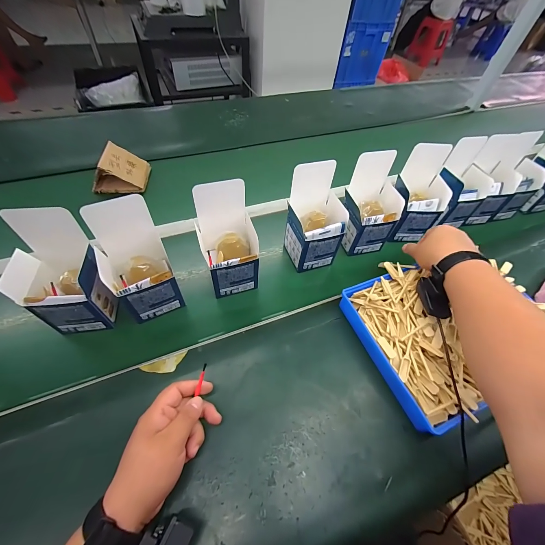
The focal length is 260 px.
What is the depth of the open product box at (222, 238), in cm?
44.3
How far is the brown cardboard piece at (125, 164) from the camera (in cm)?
63.0
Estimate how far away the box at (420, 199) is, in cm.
55.1
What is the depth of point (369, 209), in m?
0.468
